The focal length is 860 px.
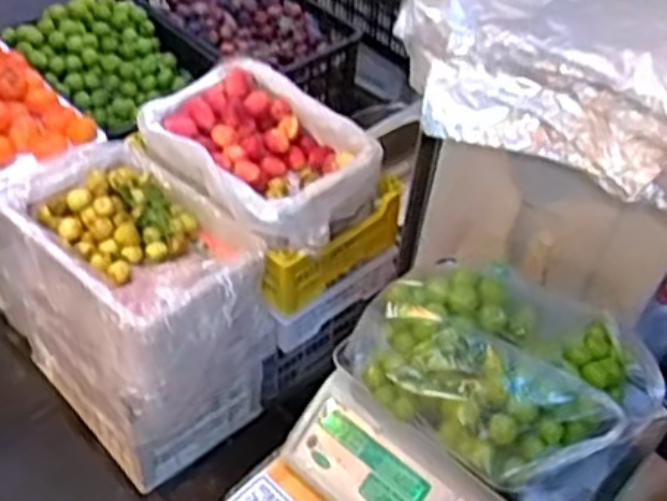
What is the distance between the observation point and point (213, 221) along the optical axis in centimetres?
145.9

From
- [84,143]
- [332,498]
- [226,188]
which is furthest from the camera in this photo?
[84,143]

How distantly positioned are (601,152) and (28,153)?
1.06m

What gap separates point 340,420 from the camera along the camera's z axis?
38.15 inches

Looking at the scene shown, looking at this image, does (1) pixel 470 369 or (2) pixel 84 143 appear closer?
(1) pixel 470 369

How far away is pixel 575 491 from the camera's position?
3.230 feet

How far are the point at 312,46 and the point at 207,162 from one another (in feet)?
2.21

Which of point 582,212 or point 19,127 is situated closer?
point 582,212

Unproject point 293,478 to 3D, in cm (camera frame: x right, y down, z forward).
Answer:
(-4.7, 26.4, 99.7)

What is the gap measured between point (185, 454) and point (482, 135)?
942 millimetres

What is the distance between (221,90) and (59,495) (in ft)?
2.56

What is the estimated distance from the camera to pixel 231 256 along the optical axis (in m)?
1.44

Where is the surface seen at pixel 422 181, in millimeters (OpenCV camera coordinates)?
(117, -91, 1138)

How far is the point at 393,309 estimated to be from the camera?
88.5 cm

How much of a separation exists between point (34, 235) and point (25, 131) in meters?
0.30

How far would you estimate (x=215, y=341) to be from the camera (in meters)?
1.33

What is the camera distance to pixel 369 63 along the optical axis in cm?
232.2

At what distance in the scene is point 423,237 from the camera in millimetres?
1180

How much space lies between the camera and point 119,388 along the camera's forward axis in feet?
4.43

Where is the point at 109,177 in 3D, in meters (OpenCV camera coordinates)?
(-0.381, -0.125, 1.470)

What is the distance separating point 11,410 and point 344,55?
40.31 inches

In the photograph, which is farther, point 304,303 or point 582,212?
point 304,303

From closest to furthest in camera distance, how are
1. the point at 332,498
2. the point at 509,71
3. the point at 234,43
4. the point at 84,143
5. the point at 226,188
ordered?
the point at 509,71 → the point at 332,498 → the point at 226,188 → the point at 84,143 → the point at 234,43
